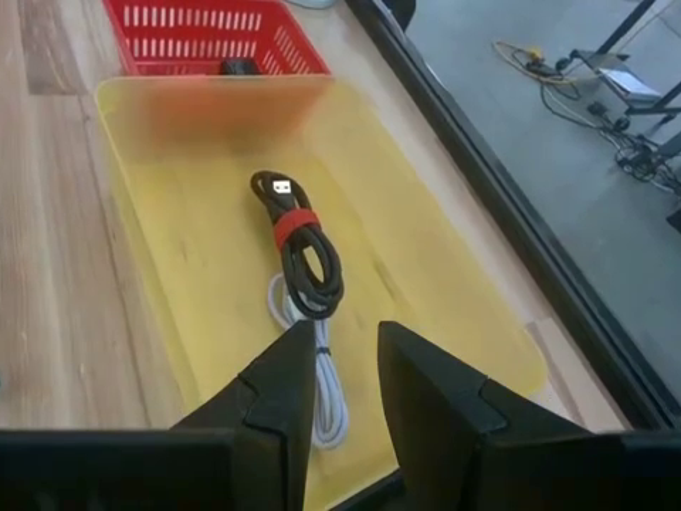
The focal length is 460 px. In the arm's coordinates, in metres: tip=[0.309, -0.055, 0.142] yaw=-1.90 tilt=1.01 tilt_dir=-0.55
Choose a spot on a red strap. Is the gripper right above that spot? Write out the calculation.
Red strap: pixel (297, 217)
Going straight down, the gripper lands at: (221, 468)
Error right in the picture ≈ 0.026 m
Error up in the picture ≈ 0.141 m
Picture right, in the arm's axes = (cos(yaw), sin(yaw)) = (cos(-1.90), sin(-1.90)) = (-0.323, -0.946)
Picture up, in the arm's axes = (-sin(yaw), cos(yaw)) = (0.946, -0.323)
Move = error right × picture right + error up × picture up = 0.026 × (-0.323, -0.946) + 0.141 × (0.946, -0.323) = (0.125, -0.070) m
Goal = tip + move = (0.309, -0.055) + (0.125, -0.070) = (0.434, -0.125) m
Distance to move = √(0.125² + (-0.070)²) = 0.143 m
Lined up (within 0.02 m)? 0.143 ≥ 0.02, so no
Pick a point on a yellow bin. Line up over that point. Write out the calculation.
Yellow bin: pixel (199, 129)
Going straight down, the gripper lands at: (221, 468)
Error right in the picture ≈ -0.043 m
Error up in the picture ≈ 0.220 m
Picture right, in the arm's axes = (cos(yaw), sin(yaw)) = (cos(-1.90), sin(-1.90)) = (-0.323, -0.946)
Picture up, in the arm's axes = (-sin(yaw), cos(yaw)) = (0.946, -0.323)
Move = error right × picture right + error up × picture up = -0.043 × (-0.323, -0.946) + 0.220 × (0.946, -0.323) = (0.222, -0.030) m
Goal = tip + move = (0.309, -0.055) + (0.222, -0.030) = (0.531, -0.085) m
Distance to move = √(0.222² + (-0.030)²) = 0.224 m
Lined up to begin with (within 0.02 m)? 0.224 ≥ 0.02, so no
